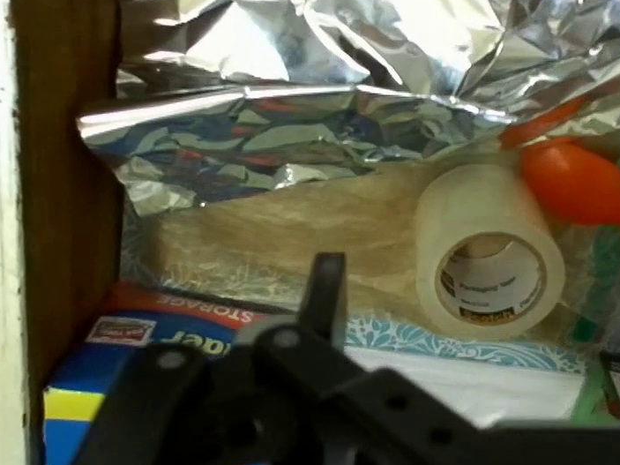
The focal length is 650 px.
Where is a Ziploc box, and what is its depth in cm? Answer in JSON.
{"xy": [149, 316], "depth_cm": 28.9}
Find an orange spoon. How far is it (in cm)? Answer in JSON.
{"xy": [580, 188], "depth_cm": 27.3}
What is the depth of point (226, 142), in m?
0.24
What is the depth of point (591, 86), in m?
0.24
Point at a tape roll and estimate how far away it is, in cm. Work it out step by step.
Pixel: (489, 258)
Edge pixels: (490, 165), (490, 340)
Size in pixels = 340 − 165 = 175 px
Actual size ≈ 7.2 cm
Depth = focal length × actual size ÷ size in pixels = 650 × 7.2 ÷ 175 = 26.7 cm
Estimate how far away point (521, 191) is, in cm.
26.5
